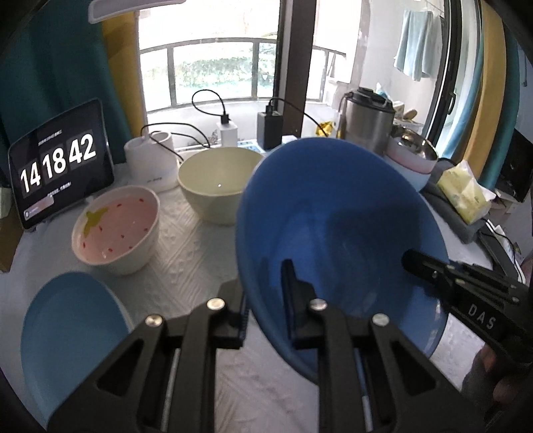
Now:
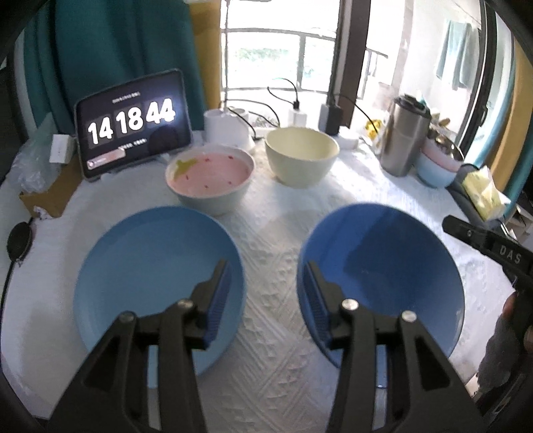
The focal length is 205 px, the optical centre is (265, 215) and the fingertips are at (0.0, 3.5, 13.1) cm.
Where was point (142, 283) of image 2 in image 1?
[70, 354]
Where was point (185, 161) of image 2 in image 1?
[95, 211]
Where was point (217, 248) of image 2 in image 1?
[115, 320]
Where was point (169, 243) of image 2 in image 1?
[83, 311]
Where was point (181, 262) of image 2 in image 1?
[95, 333]
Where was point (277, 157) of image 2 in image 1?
[190, 194]
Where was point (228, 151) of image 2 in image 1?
[138, 193]
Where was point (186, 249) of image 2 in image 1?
[97, 319]
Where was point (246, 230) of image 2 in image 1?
[160, 291]
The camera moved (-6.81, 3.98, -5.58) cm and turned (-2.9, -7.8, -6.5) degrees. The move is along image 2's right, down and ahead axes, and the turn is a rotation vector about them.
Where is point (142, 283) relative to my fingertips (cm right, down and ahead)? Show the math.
Same point in image 1: (70, 354)
Lens distortion: too large to triangulate
Estimated depth ≈ 18.5 cm
Right of the camera ≈ -13.4 cm
Down from the camera ≈ 7.5 cm
From the fingertips = (right, down, depth) - fingertips = (-13.4, 7.5, 18.5) - (0.0, 3.5, 13.1) = (-13.4, 4.0, 5.4) cm
Is that point where the fingertips would close? no
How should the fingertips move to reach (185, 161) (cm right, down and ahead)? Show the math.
Same point in image 1: (95, 211)
Lens distortion: too large to triangulate
Estimated depth ≈ 27.6 cm
Right of the camera ≈ -11.6 cm
Down from the camera ≈ -7.8 cm
From the fingertips = (right, down, depth) - fingertips = (-11.6, -7.8, 27.6) - (0.0, 3.5, 13.1) = (-11.6, -11.3, 14.5) cm
Is that point where the fingertips would close? no
